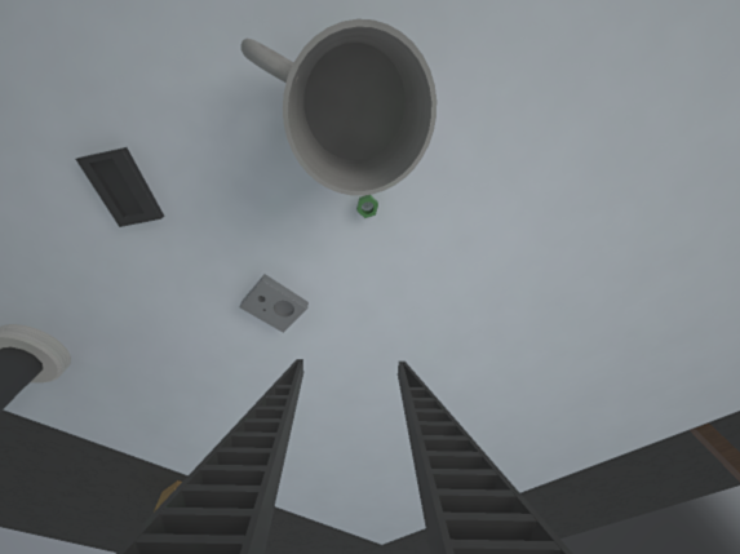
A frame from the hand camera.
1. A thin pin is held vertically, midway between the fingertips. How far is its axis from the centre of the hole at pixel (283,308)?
136 mm
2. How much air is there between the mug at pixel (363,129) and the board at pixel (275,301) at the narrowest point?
149 mm
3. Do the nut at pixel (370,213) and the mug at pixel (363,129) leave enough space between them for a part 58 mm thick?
No
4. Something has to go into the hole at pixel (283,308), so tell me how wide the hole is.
25 mm
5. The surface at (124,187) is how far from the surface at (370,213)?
235 mm
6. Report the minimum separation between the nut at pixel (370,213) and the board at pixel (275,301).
126 mm
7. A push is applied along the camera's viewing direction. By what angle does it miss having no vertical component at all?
58 degrees
